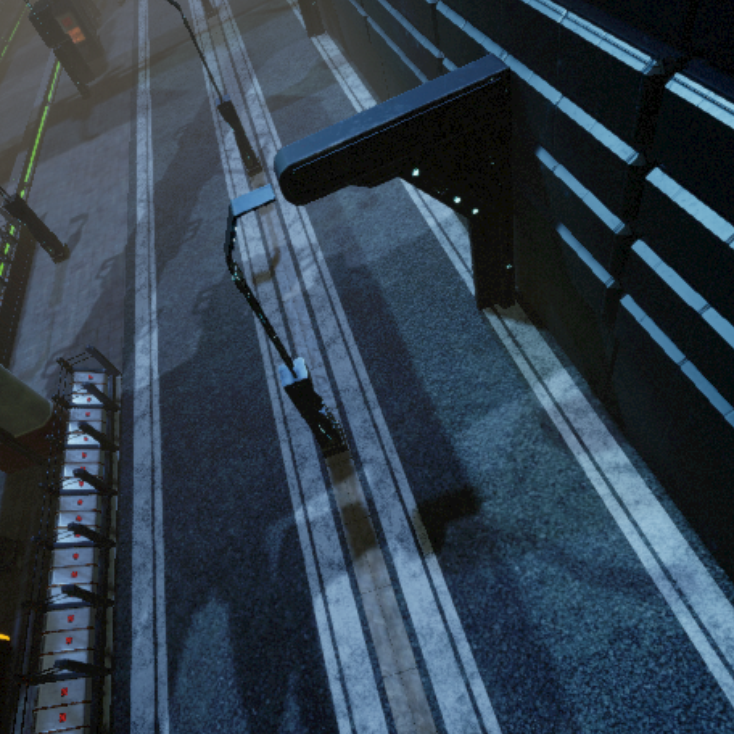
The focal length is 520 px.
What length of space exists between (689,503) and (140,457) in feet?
34.1

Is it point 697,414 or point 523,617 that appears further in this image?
point 523,617

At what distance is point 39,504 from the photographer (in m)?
11.2

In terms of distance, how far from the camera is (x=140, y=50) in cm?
2840

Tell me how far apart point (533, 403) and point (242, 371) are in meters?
6.50

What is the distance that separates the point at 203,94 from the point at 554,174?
2013 cm

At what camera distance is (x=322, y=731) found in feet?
24.7

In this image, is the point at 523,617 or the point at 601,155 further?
the point at 523,617

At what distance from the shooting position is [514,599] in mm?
8096

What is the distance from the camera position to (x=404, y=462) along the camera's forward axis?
983 cm

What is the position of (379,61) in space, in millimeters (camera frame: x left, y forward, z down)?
(-272, 16094, -9273)

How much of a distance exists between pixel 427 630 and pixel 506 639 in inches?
45.2

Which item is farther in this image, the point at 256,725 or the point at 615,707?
the point at 256,725

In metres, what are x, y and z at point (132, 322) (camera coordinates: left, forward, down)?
(6.84, 14.31, -1.27)

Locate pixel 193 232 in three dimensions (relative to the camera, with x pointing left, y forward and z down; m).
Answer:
(5.65, 16.23, -4.33)

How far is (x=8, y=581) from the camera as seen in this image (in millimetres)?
10181

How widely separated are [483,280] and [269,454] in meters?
5.69

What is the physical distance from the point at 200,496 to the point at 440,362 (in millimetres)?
5741

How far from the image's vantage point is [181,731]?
25.9 feet

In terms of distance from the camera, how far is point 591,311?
863cm

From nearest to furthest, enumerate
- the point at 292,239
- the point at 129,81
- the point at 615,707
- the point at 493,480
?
the point at 615,707
the point at 493,480
the point at 292,239
the point at 129,81

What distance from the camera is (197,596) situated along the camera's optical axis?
30.0ft

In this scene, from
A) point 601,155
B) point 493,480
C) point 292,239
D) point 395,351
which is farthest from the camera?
point 292,239
